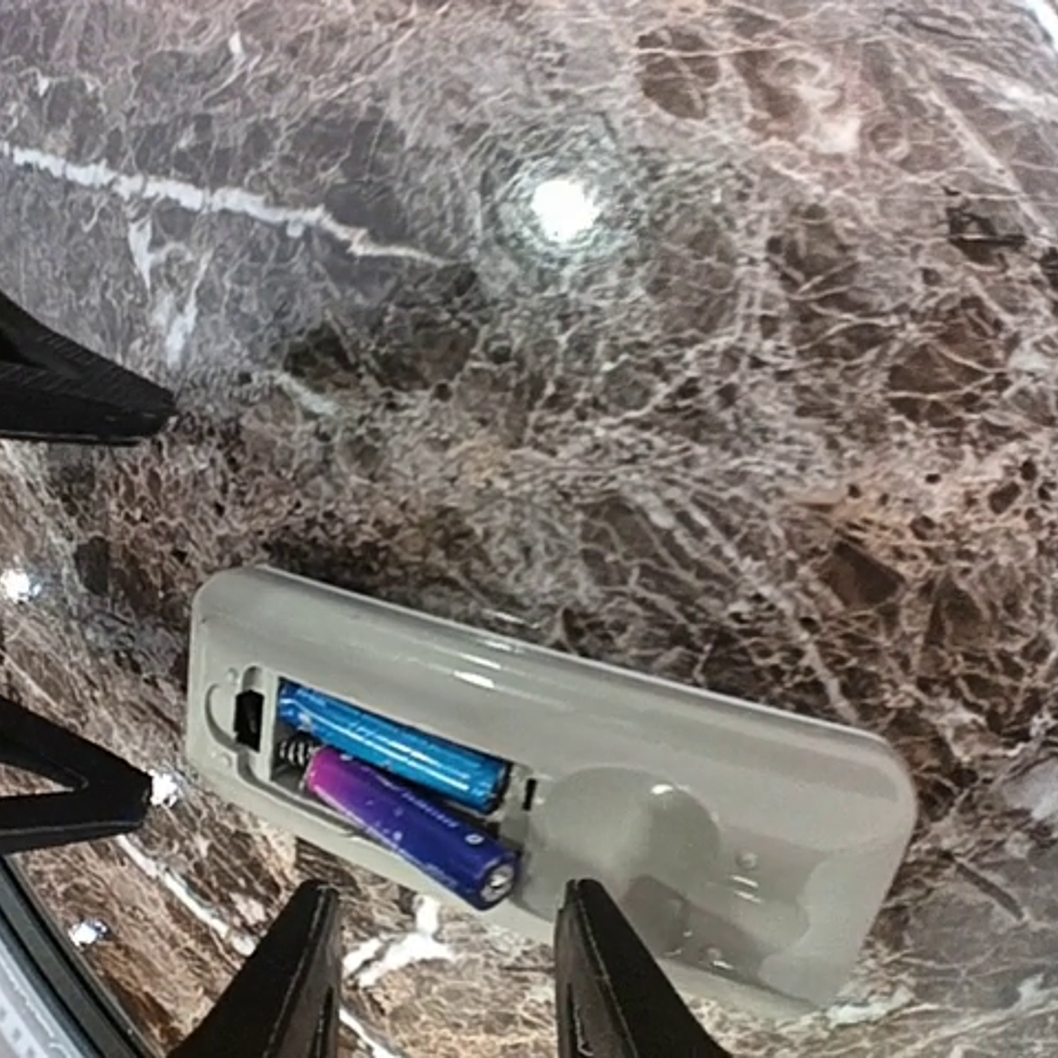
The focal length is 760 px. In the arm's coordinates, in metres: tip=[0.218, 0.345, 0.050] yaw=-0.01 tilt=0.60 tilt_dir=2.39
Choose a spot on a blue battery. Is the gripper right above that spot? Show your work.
Blue battery: at (393, 746)
Spot straight below the gripper: (488, 875)
Error right in the picture ≈ -0.019 m
Error up in the picture ≈ 0.016 m
Picture right, in the arm's axes = (cos(yaw), sin(yaw)) = (cos(-0.01), sin(-0.01)) = (1.000, -0.010)
Picture up, in the arm's axes = (-sin(yaw), cos(yaw)) = (0.010, 1.000)
Move = error right × picture right + error up × picture up = -0.019 × (1.000, -0.010) + 0.016 × (0.010, 1.000) = (-0.019, 0.016) m
Target = tip + move = (0.218, 0.345) + (-0.019, 0.016) = (0.199, 0.361) m
Length of the move = √((-0.019)² + 0.016²) = 0.025 m
Lined up (within 0.02 m)? 0.025 ≥ 0.02, so no
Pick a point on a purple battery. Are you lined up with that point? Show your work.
Purple battery: at (408, 818)
Spot straight below the gripper: (488, 875)
Error right in the picture ≈ -0.015 m
Error up in the picture ≈ 0.005 m
Picture right, in the arm's axes = (cos(yaw), sin(yaw)) = (cos(-0.01), sin(-0.01)) = (1.000, -0.010)
Picture up, in the arm's axes = (-sin(yaw), cos(yaw)) = (0.010, 1.000)
Move = error right × picture right + error up × picture up = -0.015 × (1.000, -0.010) + 0.005 × (0.010, 1.000) = (-0.015, 0.005) m
Target = tip + move = (0.218, 0.345) + (-0.015, 0.005) = (0.203, 0.350) m
Length of the move = √((-0.015)² + 0.005²) = 0.016 m
Lined up (within 0.02 m)? 0.016 < 0.02, so yes
